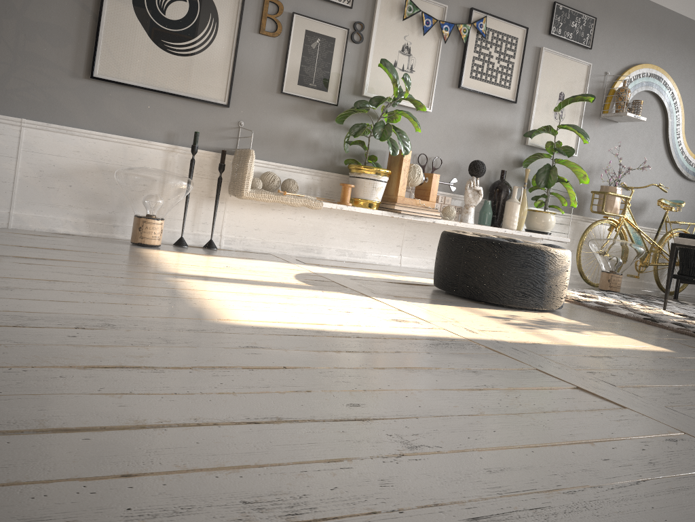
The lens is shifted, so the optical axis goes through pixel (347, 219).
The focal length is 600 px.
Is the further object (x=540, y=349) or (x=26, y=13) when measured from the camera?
(x=26, y=13)

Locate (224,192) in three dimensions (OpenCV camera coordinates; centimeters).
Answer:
(-78, -18, 383)

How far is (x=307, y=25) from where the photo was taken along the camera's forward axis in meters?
3.95

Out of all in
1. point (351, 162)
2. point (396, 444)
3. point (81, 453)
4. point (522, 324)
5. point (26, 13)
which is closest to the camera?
point (81, 453)

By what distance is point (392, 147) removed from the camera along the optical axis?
3.92 metres

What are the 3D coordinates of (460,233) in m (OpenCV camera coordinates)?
(0.61, 0.07, 3.23)

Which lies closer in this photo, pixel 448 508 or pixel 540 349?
pixel 448 508

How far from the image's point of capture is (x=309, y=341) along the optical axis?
1.75 meters

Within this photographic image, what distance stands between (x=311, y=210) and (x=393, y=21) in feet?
4.78

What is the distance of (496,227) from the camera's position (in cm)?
463

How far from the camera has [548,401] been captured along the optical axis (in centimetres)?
152

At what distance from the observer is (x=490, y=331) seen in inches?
92.5

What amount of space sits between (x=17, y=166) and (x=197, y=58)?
1.19 metres

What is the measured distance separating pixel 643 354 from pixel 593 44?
142 inches

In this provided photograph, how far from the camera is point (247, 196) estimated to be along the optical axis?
3.57 metres

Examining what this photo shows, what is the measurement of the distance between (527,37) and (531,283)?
8.35 feet

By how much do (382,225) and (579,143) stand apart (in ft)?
6.80

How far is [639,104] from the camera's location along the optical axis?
524 cm

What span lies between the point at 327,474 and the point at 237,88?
3.19m

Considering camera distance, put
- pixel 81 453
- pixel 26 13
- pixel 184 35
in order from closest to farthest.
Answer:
pixel 81 453 < pixel 26 13 < pixel 184 35

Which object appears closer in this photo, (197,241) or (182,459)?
(182,459)

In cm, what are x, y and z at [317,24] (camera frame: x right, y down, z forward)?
(-20, -129, 398)

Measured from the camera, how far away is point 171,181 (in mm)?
3215
